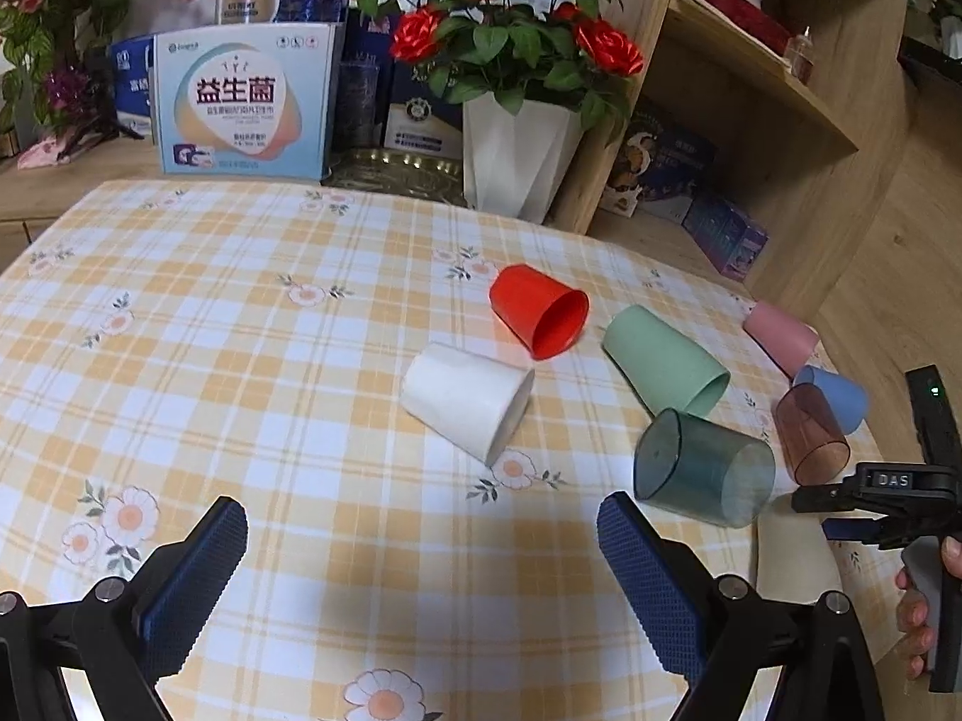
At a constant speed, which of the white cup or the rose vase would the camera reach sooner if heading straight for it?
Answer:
the white cup
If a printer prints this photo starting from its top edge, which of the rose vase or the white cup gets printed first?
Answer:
the rose vase
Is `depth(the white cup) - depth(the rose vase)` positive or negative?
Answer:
negative
